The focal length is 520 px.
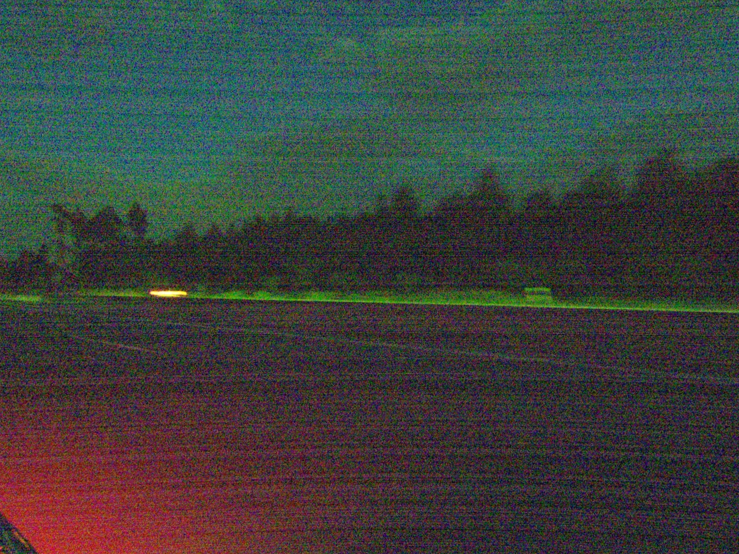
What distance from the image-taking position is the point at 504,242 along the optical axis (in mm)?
61871

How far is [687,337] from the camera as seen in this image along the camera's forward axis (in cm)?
832

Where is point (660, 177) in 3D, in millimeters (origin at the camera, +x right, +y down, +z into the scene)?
(28564, -9487, 48333)

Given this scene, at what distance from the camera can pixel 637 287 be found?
113 feet

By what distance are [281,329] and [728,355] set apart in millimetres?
12088

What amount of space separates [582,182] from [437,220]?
19640mm

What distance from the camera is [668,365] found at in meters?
8.08

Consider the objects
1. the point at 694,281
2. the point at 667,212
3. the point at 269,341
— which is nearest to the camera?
the point at 269,341

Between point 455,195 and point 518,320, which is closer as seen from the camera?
point 518,320

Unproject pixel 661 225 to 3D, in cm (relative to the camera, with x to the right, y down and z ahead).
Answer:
(2647, -456, 4466)

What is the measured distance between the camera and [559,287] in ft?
129

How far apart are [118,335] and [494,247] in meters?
52.2

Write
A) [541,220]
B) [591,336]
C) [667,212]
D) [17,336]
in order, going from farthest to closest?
[541,220] > [667,212] > [17,336] > [591,336]

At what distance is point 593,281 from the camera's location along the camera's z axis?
45305 millimetres

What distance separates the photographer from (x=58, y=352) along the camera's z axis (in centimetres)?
1221

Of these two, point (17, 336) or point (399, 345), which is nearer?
point (399, 345)

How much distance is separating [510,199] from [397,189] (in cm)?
1677

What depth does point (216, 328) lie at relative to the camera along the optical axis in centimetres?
1749

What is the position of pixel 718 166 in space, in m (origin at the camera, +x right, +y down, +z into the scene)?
(36.51, -11.23, 51.08)

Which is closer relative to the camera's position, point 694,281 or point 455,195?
point 694,281

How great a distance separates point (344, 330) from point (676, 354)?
27.6 ft

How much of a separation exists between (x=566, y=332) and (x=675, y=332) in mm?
1983

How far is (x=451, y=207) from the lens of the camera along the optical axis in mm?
67122
